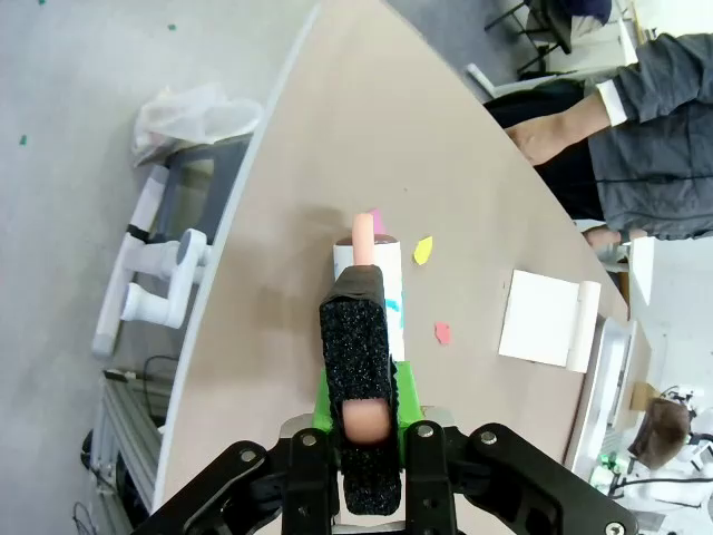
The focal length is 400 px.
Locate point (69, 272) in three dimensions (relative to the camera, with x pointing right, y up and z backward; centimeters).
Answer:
(-73.5, 4.1, -81.6)

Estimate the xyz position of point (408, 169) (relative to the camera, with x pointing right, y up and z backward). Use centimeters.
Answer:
(3.6, 9.8, -32.0)

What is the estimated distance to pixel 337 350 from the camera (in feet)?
0.369

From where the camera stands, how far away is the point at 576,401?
2.387ft

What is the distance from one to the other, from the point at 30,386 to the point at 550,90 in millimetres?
1357

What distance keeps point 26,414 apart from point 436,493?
1.125m

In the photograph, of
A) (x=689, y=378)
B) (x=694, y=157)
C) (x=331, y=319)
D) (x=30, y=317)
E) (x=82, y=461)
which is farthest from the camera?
(x=689, y=378)

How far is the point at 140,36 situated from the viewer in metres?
0.841

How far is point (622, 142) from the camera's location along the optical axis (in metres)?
0.575

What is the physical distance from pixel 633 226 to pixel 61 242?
1319 mm

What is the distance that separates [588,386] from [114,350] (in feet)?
3.750

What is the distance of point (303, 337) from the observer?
26.4 centimetres

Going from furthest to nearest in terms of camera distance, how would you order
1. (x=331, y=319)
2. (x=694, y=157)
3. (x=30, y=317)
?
(x=30, y=317) → (x=694, y=157) → (x=331, y=319)

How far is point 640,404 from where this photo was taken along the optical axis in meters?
2.146

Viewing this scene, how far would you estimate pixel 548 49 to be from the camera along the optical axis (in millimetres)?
2597

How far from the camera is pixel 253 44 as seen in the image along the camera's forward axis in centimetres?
108.2

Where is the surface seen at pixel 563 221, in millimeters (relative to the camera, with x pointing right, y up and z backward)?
(312, 106, -575)

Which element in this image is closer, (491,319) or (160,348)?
(491,319)

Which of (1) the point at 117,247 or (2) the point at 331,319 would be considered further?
(1) the point at 117,247

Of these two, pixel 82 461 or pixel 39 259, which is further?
pixel 82 461

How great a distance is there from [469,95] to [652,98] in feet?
1.215

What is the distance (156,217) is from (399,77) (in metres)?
0.852

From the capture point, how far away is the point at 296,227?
0.253 meters
